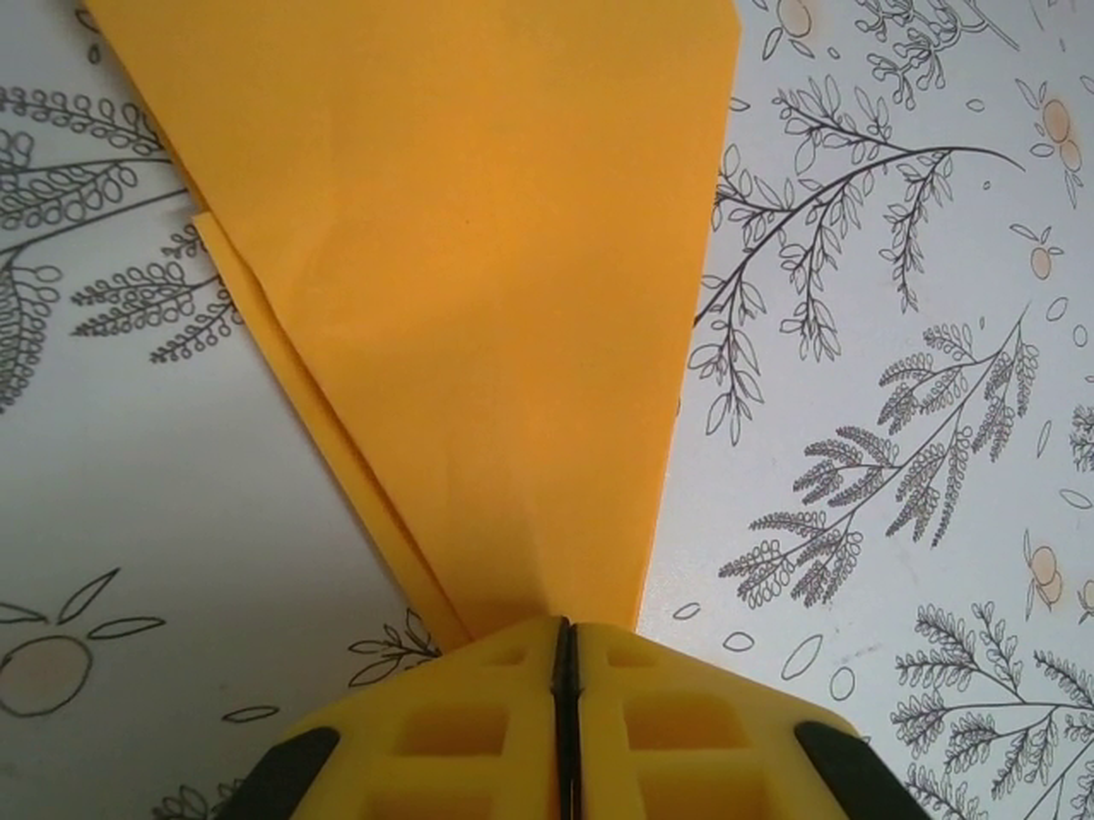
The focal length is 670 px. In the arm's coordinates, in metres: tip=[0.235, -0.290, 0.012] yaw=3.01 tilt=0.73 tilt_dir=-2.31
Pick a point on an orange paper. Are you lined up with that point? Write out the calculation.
Orange paper: at (496, 308)
Going straight down, the gripper lands at: (558, 651)
Gap right in the image ≈ -0.011 m
Gap up in the image ≈ 0.049 m
Image right, in the arm's axes = (cos(yaw), sin(yaw)) = (cos(3.01), sin(3.01)) = (-0.991, 0.131)
Image up, in the arm's axes = (-sin(yaw), cos(yaw)) = (-0.131, -0.991)
Move = gap right · image right + gap up · image up = -0.011 · (-0.991, 0.131) + 0.049 · (-0.131, -0.991) = (0.004, -0.050) m
Target = tip + move = (0.235, -0.290) + (0.004, -0.050) = (0.239, -0.340) m
Distance to move = √(0.004² + (-0.050)²) = 0.050 m
Lined up (within 0.02 m)? 0.050 ≥ 0.02, so no
